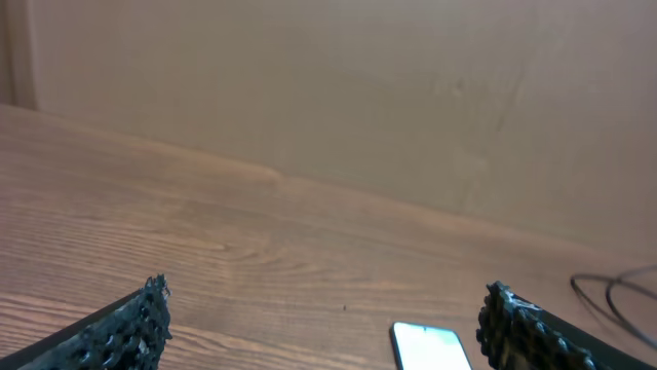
> Horizontally speaking, is the phone right of the tool tip? Yes or no?
yes
> How much should the hand move up or down, in its own frame, to line up with the phone? A rough figure will do.
down: 22cm
> Is the phone beyond where the jaws end up after a 7cm advance along their pointing direction? Yes or no?
yes
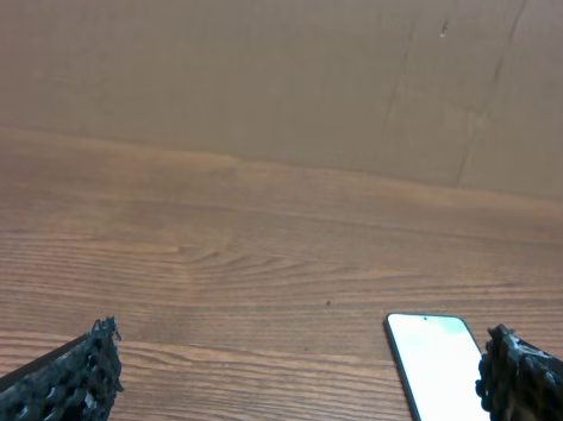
> Horizontally speaking, is the phone right of the tool tip? Yes or no?
yes
> How much should the hand move up or down, in its own frame, to line up with the phone? A rough figure will do.
down: 17cm
> Is the phone beyond where the jaws end up after a 34cm advance along their pointing direction? Yes or no?
no
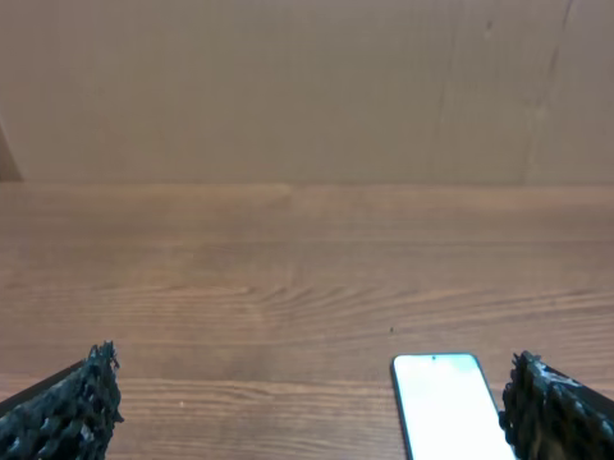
> Horizontally speaking, is the phone right of the tool tip? Yes or no?
yes
> How much should the hand move up or down, in its own frame, to line up with the phone? A rough figure will do.
down: 20cm
> Is the phone beyond where the jaws end up after a 38cm advance along their pointing direction? Yes or no?
no
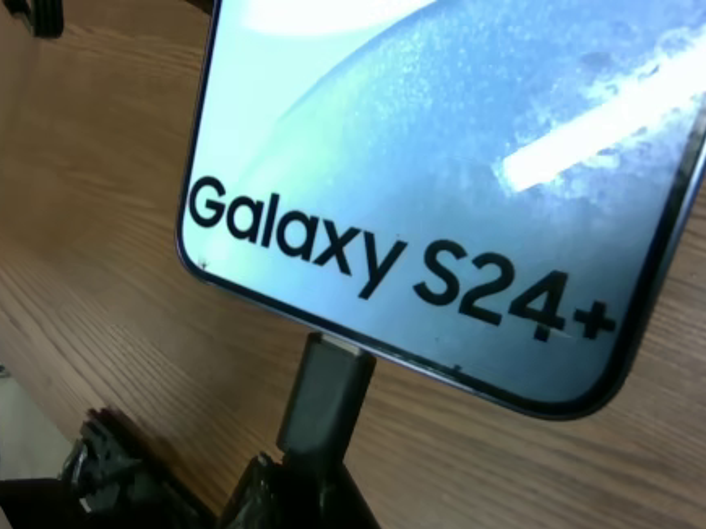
> Horizontally speaking, is the phone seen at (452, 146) right of the tool tip? Yes or no?
yes
> How much should the hand move up or down, in its own frame, to line up with the phone? A rough figure will do.
up: 6cm
